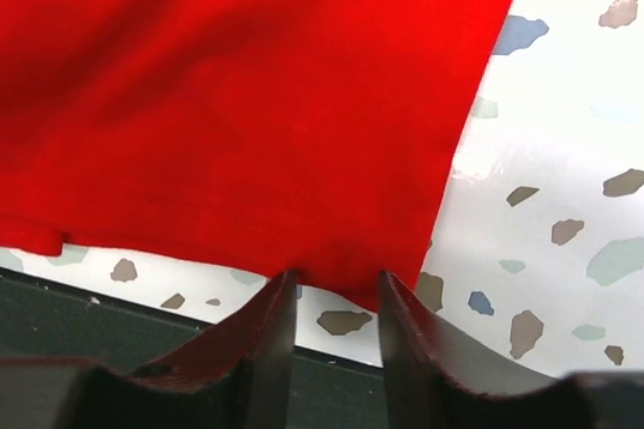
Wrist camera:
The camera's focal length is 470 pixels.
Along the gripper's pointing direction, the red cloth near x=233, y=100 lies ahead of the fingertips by 3.9 cm.
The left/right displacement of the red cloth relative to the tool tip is 3.1 cm to the left.
